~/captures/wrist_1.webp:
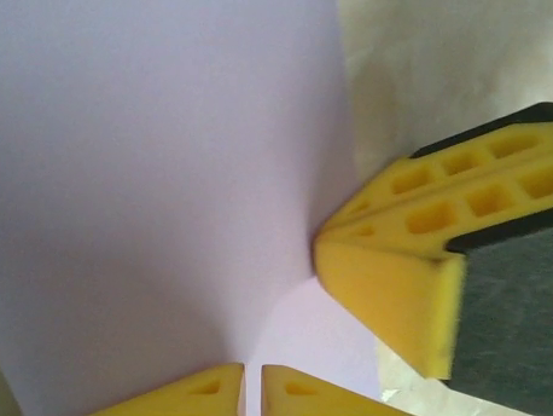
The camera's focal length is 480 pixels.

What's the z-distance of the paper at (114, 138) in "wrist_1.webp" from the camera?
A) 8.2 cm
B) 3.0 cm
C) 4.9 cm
A
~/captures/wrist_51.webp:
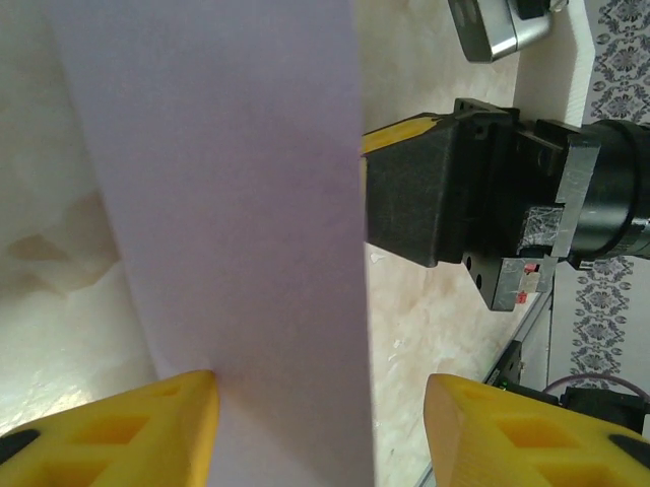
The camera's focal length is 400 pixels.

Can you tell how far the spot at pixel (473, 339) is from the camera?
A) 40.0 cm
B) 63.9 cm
A
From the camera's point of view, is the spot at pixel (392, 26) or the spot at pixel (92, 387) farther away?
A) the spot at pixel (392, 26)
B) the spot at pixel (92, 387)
A
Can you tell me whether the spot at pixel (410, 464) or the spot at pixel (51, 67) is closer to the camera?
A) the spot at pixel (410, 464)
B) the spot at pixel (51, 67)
B
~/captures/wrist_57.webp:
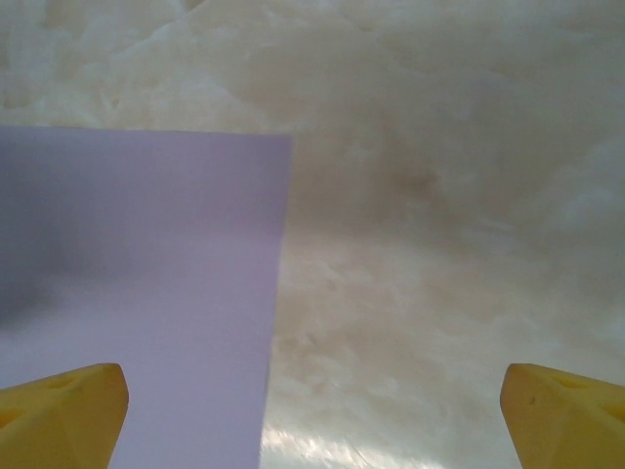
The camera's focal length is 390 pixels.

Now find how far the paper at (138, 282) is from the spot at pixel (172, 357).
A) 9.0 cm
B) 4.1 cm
B
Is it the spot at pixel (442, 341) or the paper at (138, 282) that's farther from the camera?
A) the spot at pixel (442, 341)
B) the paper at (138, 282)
B
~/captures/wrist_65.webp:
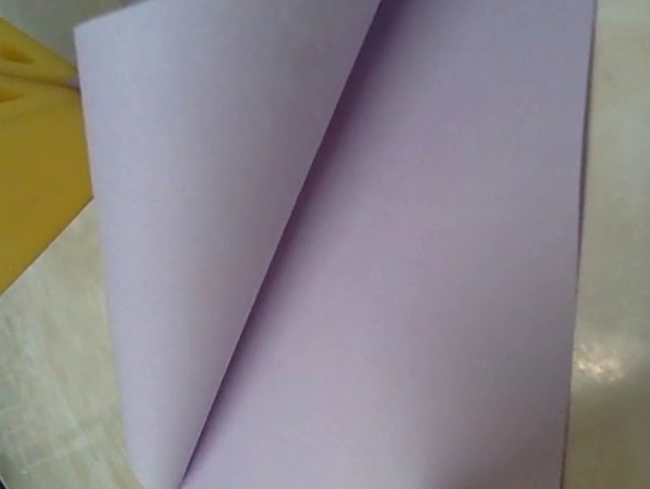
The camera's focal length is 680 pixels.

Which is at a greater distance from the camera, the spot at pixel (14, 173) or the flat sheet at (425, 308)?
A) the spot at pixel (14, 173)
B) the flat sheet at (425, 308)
A
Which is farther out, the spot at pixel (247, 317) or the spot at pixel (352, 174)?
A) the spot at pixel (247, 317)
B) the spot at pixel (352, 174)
A
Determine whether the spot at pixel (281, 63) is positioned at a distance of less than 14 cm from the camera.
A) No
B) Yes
B
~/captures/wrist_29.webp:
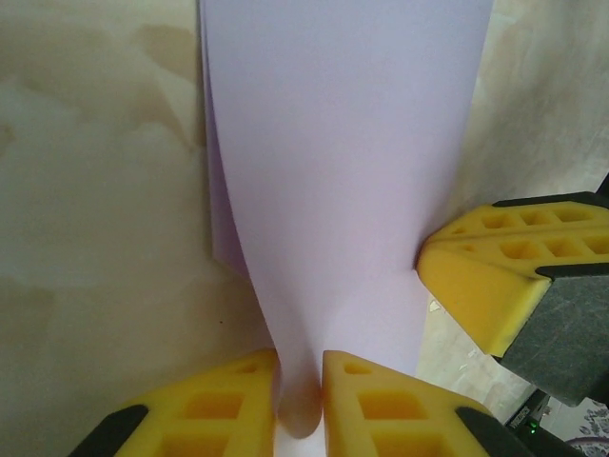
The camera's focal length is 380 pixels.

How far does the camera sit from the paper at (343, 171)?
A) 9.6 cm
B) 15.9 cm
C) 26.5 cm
A
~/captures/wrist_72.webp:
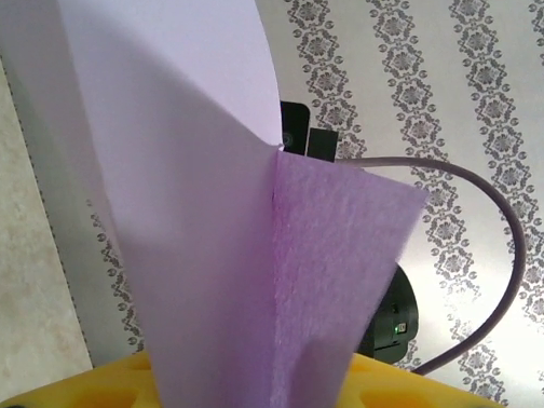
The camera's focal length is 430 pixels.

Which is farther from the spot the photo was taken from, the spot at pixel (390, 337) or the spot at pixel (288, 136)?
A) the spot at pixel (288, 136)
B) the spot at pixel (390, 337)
B
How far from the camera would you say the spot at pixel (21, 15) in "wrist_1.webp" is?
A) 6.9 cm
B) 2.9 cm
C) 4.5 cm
A
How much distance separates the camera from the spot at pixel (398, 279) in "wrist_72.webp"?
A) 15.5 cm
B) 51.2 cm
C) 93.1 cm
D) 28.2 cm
D
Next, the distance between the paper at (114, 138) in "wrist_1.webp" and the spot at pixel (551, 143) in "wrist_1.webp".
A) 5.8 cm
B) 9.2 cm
B
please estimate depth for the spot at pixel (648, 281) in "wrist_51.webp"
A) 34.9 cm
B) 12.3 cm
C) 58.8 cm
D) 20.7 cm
C
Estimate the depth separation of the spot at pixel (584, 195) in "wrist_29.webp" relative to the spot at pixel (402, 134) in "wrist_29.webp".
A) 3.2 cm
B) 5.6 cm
A
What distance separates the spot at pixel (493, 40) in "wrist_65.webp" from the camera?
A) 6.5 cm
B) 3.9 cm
A
